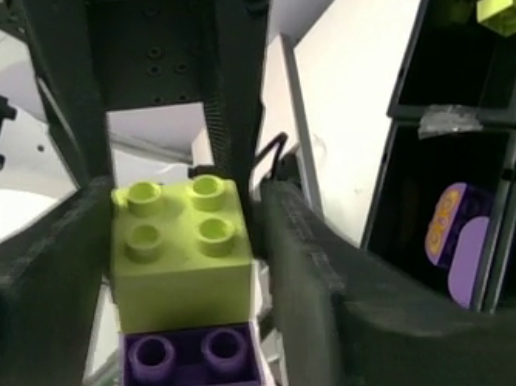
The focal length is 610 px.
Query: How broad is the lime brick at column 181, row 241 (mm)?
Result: Approx. 31 mm
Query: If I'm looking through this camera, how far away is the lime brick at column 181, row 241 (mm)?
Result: Approx. 143 mm
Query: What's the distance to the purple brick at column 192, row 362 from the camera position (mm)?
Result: Approx. 140 mm
